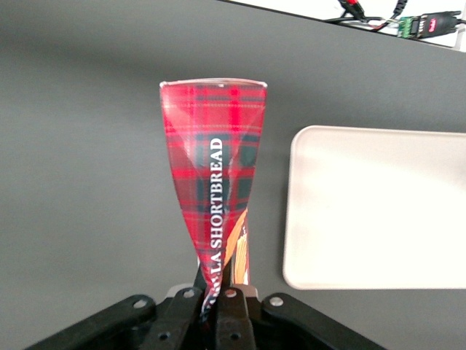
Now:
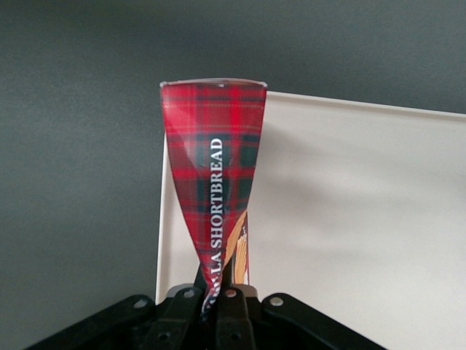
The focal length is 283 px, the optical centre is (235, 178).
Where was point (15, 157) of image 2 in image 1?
hidden
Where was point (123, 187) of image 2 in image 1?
[266, 182]
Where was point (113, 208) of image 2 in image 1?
[261, 194]
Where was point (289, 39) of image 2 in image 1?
[354, 97]
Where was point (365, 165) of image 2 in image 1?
[398, 165]
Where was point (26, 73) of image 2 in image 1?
hidden
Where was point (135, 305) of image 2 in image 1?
on the gripper
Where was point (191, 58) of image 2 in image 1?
[302, 111]
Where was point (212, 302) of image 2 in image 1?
on the gripper
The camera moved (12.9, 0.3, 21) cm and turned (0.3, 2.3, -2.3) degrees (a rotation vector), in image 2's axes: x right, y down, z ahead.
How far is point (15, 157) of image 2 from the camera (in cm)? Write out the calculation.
In image 1: hidden, so can't triangulate
Estimated depth ~ 23.1 cm
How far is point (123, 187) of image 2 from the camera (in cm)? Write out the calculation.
In image 1: (266, 182)
Lens distortion: small
Corrected for the turn = (266, 182) rotated by (-0.3, -2.3, 2.3) degrees = (254, 184)
Shift in x = 254 - 123 = 131 px
Pixels from centre = 254 - 235 = 19 px
Depth = (focal length * move right - pixels from centre * move ahead) / shift = (283 * 12.9 - 19 * 21) / 131 = (3650.7 - 399) / 131 = 3251.7 / 131 = 24.8 cm
